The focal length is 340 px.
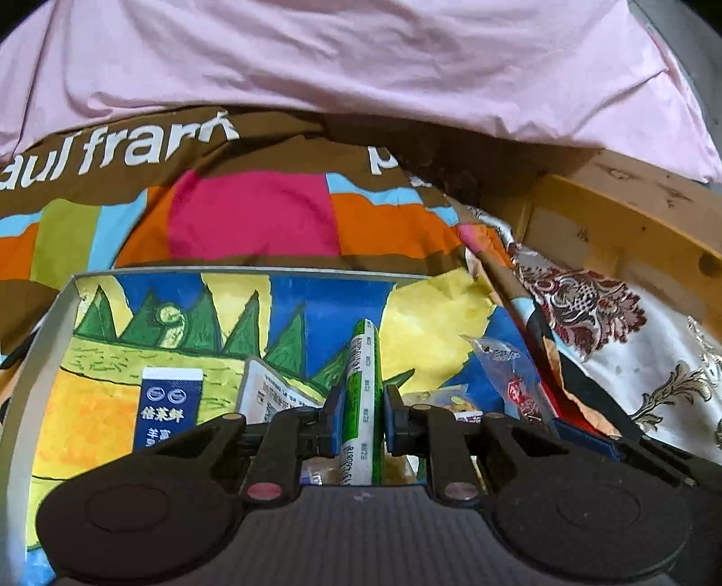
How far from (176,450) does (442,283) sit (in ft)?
0.777

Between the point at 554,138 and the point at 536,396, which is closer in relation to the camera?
the point at 536,396

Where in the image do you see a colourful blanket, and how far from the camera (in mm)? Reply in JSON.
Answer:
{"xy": [253, 212], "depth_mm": 265}

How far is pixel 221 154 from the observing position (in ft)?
0.888

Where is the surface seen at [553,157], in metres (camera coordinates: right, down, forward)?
(0.289, -0.240, 0.412)

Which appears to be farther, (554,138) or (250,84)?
(554,138)

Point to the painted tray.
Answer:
(62, 316)

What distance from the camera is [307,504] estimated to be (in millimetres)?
56

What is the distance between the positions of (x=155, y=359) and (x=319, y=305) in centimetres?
12.9

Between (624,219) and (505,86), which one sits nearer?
(624,219)

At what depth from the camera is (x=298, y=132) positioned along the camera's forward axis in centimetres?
34.0

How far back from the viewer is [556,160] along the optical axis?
0.408 m

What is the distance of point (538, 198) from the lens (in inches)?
17.59

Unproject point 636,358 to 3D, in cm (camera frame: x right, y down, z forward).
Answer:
(24.0, 3.9, 22.1)

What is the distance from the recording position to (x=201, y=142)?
10.39 inches

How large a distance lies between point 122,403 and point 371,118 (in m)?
0.439

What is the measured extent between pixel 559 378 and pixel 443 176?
1.623ft

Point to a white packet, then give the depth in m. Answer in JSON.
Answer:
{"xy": [265, 392], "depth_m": 0.166}

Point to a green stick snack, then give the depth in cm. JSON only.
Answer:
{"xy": [363, 388], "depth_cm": 14.1}

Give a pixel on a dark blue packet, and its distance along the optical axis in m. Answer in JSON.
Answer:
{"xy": [165, 408], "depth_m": 0.172}

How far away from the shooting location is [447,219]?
0.374 meters

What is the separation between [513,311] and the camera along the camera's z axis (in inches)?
10.81
